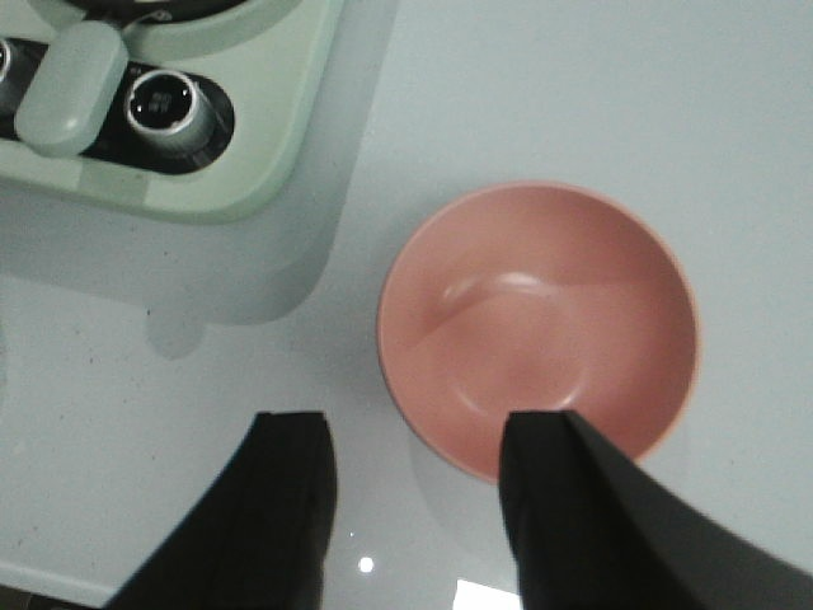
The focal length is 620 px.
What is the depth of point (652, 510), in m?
0.077
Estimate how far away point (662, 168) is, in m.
0.338
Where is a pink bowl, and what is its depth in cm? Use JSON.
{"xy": [531, 298], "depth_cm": 29.9}
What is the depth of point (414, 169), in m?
0.341
